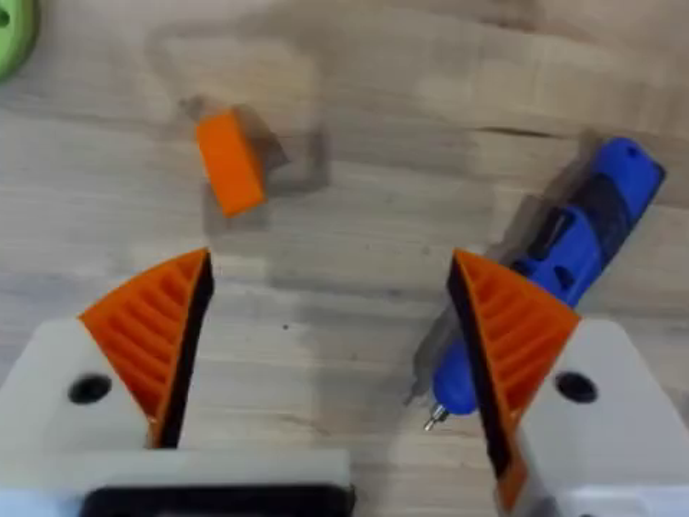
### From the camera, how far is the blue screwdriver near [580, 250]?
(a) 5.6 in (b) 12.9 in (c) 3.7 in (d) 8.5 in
b

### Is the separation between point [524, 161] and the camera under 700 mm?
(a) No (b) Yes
b

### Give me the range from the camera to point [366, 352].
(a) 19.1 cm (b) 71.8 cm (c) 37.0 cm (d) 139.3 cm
c

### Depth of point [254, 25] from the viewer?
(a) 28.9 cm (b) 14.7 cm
a

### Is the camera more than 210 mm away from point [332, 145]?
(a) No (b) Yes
b

